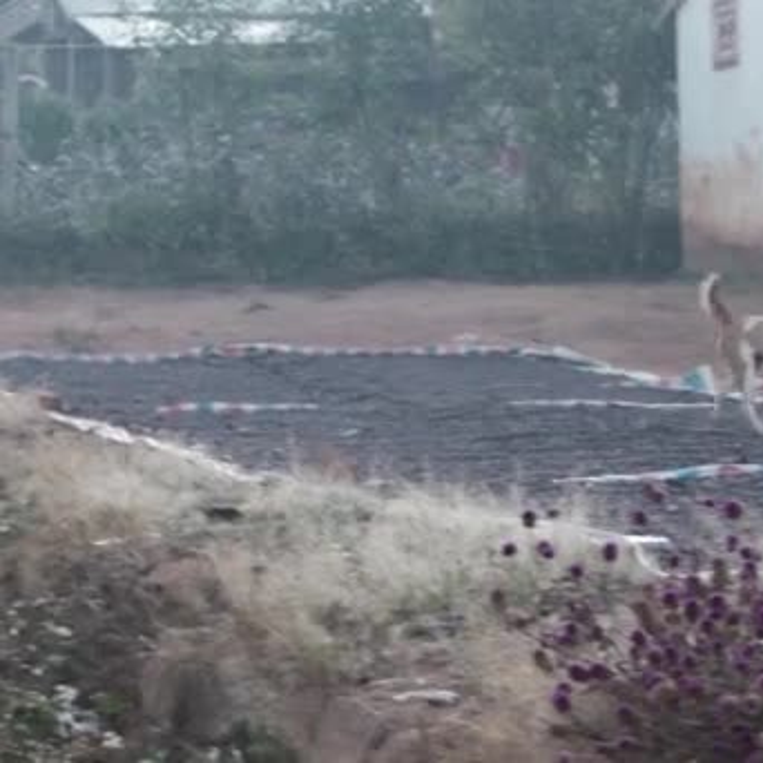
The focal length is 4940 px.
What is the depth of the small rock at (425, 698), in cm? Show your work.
Opposite edges: (392, 695), (460, 699)
Real span ≈ 15.3 cm
Span in pixels = √((460 - 392)² + (699 - 695)²) = 68 px
Distance from the camera = focal length · real span / span in pixels = 4940 · 15.3 / 68 = 1111.5 cm
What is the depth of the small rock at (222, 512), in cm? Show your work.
Opposite edges: (201, 511), (243, 513)
Real span ≈ 12.8 cm
Span in pixels = √((243 - 201)² + (513 - 511)²) = 42 px
Distance from the camera = focal length · real span / span in pixels = 4940 · 12.8 / 42 = 1505.5 cm
